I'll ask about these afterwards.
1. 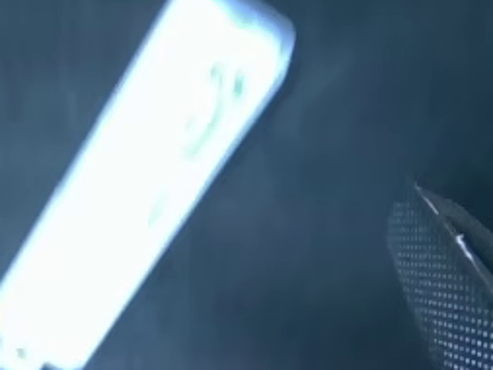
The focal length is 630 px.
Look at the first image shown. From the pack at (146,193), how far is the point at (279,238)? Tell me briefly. Just about 4.6 cm.
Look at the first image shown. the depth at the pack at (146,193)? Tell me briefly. About 19.6 cm from the camera.
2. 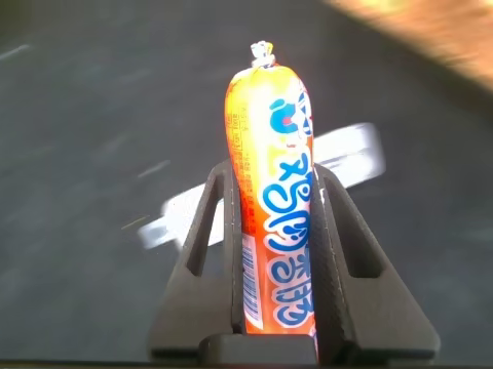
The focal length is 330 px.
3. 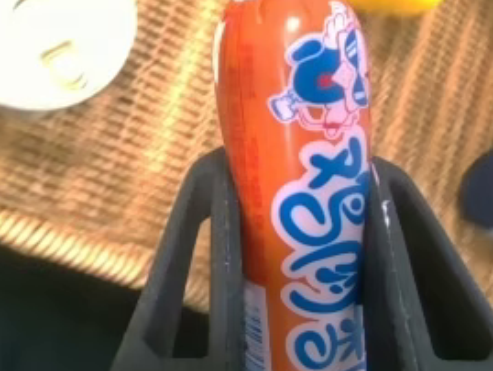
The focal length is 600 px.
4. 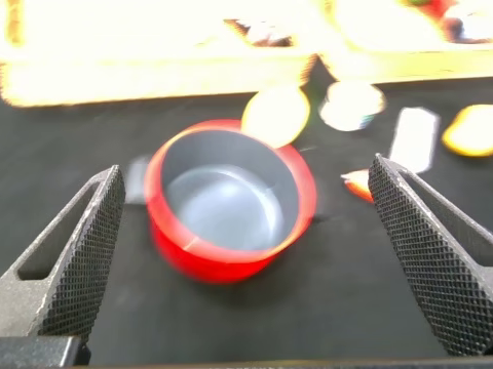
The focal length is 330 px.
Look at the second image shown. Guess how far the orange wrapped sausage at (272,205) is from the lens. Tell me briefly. About 10.6 cm from the camera.
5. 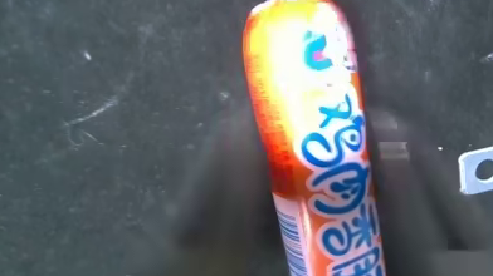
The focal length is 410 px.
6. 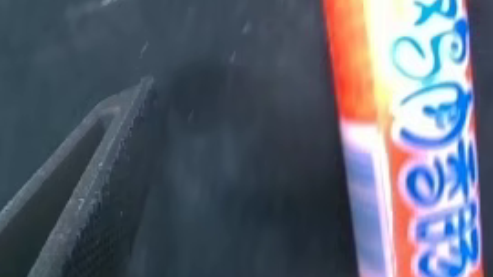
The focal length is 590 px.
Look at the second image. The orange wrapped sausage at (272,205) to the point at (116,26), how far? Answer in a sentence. I get 15.5 cm.
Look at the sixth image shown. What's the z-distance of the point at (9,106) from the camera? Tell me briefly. Estimated at 14.0 cm.
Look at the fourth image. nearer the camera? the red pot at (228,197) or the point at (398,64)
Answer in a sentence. The red pot at (228,197) is the nearer one.
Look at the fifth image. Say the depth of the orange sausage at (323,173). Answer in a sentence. The orange sausage at (323,173) sits about 10.6 cm away.
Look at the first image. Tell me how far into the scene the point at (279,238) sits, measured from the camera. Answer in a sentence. The point at (279,238) sits about 21.1 cm away.
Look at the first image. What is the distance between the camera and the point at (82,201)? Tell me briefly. 19.7 cm, roughly.
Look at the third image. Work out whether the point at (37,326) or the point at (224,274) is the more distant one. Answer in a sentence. The point at (37,326) is farther.
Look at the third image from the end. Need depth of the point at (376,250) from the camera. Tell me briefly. Roughly 38.2 cm.
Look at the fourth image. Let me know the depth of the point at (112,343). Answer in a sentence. The point at (112,343) sits about 26.3 cm away.
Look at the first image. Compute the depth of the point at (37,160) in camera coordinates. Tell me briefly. Roughly 19.4 cm from the viewpoint.
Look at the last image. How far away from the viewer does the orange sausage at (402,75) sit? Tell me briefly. 11.1 cm.
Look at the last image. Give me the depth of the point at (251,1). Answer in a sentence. Its depth is about 13.1 cm.
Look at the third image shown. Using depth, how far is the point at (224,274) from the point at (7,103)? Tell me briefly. roughly 12.6 cm
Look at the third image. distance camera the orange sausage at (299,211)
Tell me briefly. Close to 10.8 cm.
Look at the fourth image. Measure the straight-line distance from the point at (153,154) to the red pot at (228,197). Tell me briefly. Around 10.0 cm, point to point.
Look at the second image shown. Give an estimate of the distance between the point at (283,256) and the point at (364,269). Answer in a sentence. It comes to 3.1 cm.
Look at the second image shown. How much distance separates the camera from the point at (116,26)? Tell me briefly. About 19.2 cm from the camera.
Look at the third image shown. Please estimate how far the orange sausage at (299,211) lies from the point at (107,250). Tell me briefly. Looks like 8.9 cm.
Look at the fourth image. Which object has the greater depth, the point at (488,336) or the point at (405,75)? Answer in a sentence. The point at (405,75) is further away.
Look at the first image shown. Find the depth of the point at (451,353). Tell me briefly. Approximately 11.2 cm.
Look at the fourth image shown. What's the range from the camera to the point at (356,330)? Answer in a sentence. I'd estimate 32.4 cm.
